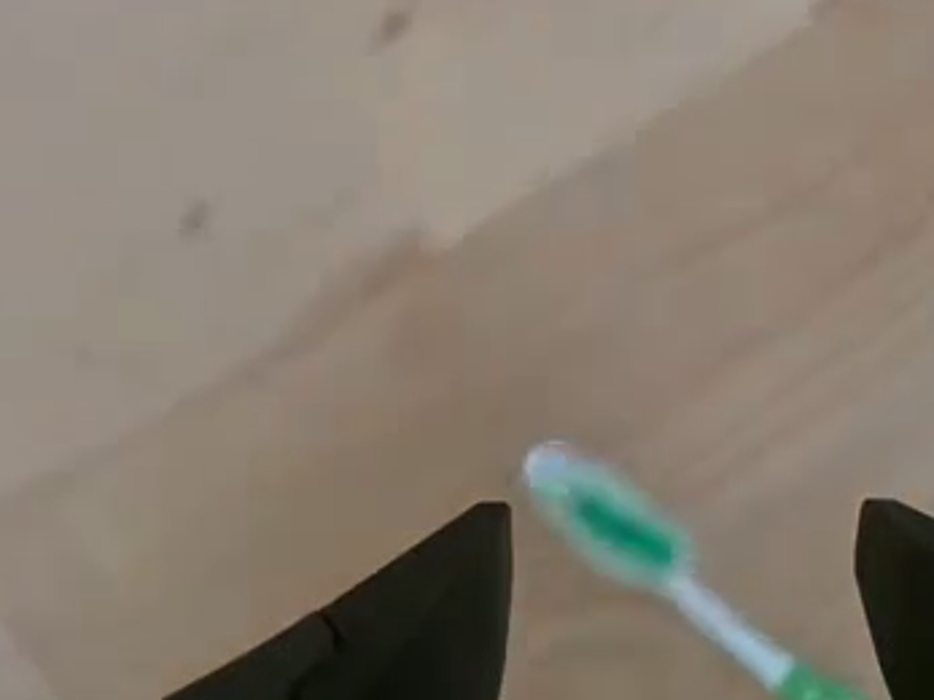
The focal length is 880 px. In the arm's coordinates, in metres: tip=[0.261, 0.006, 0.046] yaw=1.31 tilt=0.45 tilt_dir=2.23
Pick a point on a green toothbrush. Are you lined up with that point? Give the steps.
Green toothbrush: at (714, 634)
Where the gripper would land: (574, 482)
Offset right in the picture ≈ 0.028 m
Offset up in the picture ≈ -0.030 m
Picture right, in the arm's axes = (cos(yaw), sin(yaw)) = (cos(1.31), sin(1.31)) = (0.258, 0.966)
Picture up, in the arm's axes = (-sin(yaw), cos(yaw)) = (-0.966, 0.258)
Move = offset right · picture right + offset up · picture up = 0.028 · (0.258, 0.966) + (-0.030) · (-0.966, 0.258) = (0.036, 0.019) m
Target = tip + move = (0.261, 0.006) + (0.036, 0.019) = (0.297, 0.025) m
Distance to move = √(0.036² + 0.019²) = 0.041 m
Lined up (within 0.02 m)? 0.041 ≥ 0.02, so no
